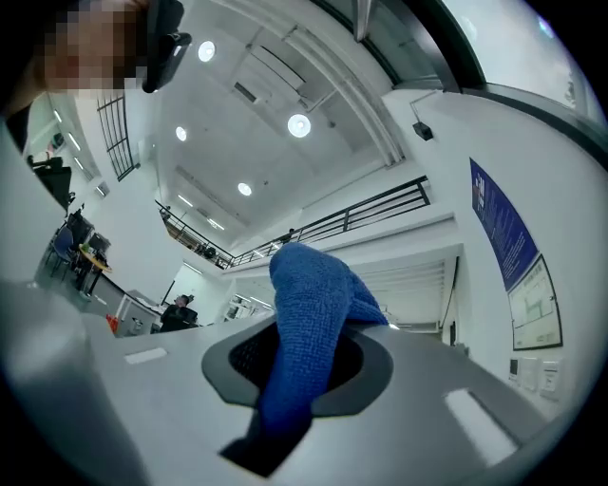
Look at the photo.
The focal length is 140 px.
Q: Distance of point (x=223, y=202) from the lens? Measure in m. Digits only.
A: 5.67
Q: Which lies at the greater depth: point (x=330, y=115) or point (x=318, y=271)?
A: point (x=330, y=115)
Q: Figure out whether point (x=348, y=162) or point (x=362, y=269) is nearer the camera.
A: point (x=362, y=269)
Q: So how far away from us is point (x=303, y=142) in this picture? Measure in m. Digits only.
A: 3.53
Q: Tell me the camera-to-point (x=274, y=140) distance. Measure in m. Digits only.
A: 3.56
